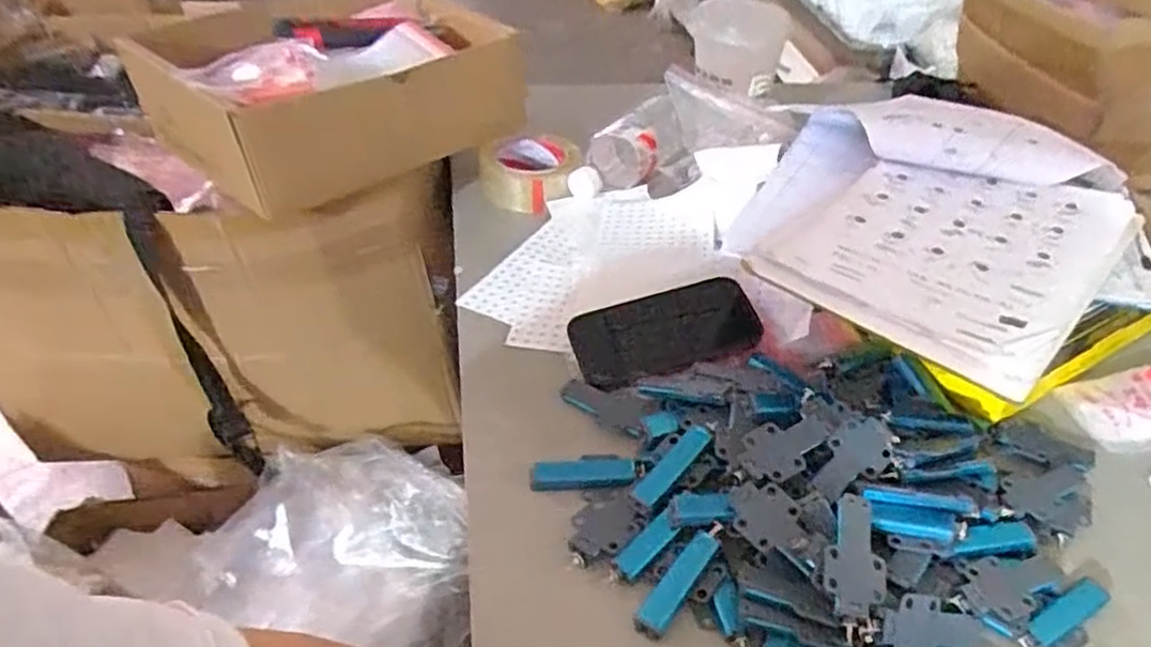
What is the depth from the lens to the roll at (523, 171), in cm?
83.8
